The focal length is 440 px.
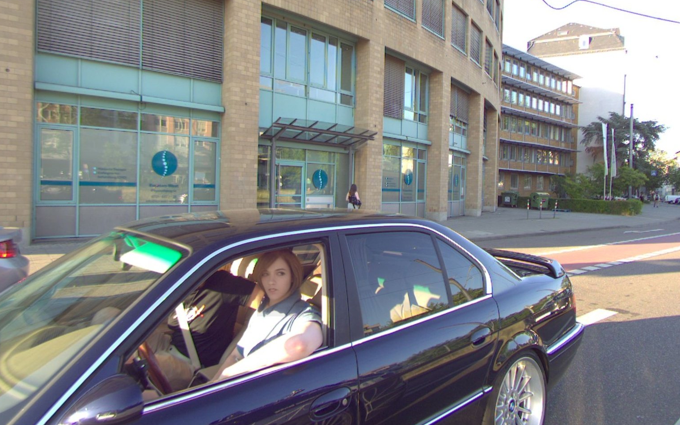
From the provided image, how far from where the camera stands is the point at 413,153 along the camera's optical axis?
71.8 ft

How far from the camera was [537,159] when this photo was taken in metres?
51.9

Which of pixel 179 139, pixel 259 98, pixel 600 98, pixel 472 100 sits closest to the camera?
pixel 179 139

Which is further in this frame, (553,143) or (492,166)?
(553,143)

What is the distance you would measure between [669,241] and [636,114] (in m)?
41.0

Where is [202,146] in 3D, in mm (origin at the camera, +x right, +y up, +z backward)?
(-4057, 1880, -13219)

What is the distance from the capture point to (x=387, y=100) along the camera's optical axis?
18099 millimetres

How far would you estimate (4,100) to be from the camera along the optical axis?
9866 mm

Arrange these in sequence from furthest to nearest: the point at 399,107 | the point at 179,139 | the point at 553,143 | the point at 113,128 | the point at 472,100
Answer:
the point at 553,143
the point at 472,100
the point at 399,107
the point at 179,139
the point at 113,128

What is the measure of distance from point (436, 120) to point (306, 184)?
8.30 meters

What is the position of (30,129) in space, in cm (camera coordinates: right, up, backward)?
(-696, 181, -1016)

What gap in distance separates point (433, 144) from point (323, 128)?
26.9 ft

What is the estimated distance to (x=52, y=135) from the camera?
1104 cm

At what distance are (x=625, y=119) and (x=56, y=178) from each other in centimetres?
6082

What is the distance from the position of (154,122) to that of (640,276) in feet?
45.7

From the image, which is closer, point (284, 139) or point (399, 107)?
point (284, 139)

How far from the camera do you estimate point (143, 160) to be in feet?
40.1

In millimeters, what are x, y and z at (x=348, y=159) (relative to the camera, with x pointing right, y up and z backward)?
(331, 1896, -16454)

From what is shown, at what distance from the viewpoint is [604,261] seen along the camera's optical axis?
33.3 feet

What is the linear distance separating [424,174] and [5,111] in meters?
15.8

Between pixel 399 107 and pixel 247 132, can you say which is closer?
pixel 247 132

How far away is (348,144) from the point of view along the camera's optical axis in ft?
53.3

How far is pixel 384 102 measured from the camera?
59.1 feet
